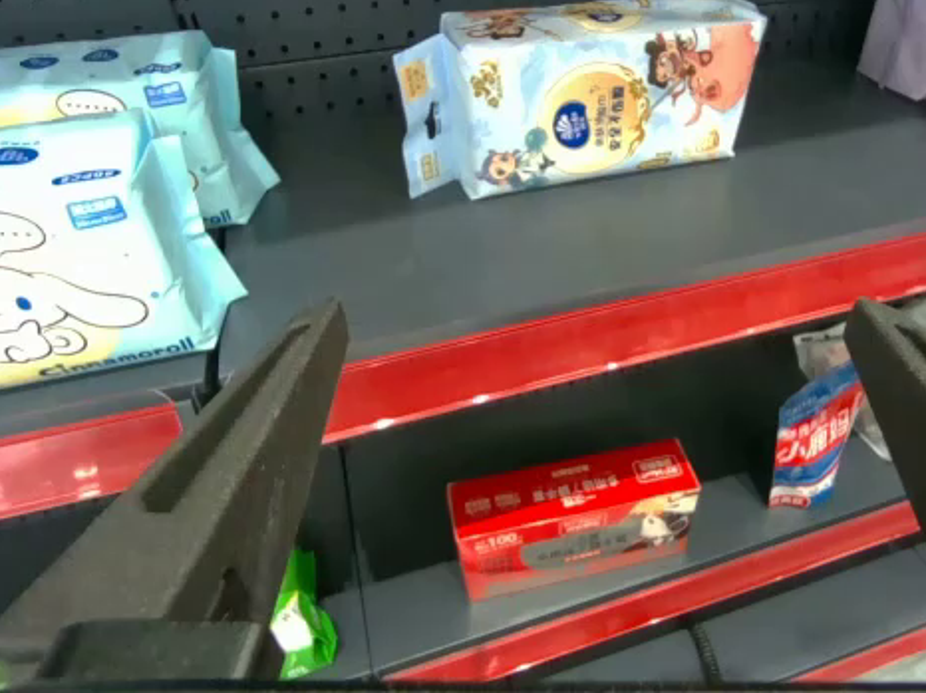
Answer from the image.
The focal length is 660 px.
Query: Range to the red box? Report lengths in inches.
Result: 24.3 inches.
Query: wondering how long the red box is
Report lengths in inches.
Result: 9.1 inches.
